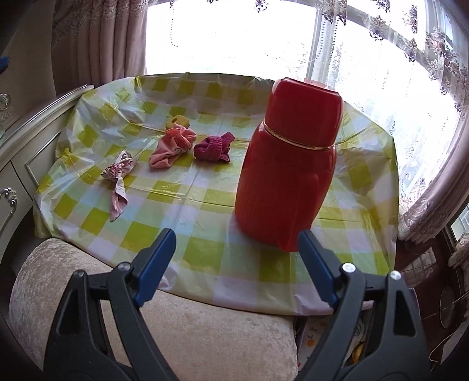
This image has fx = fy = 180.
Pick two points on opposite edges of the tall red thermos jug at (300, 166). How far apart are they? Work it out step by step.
Physical size ≈ 11.2 cm
Edge pixels: (247, 147), (332, 178)
Size in the image = √((332 − 247)² + (178 − 147)²) = 90 px
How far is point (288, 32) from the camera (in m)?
0.498
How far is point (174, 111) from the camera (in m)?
0.569
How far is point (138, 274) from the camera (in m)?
0.065
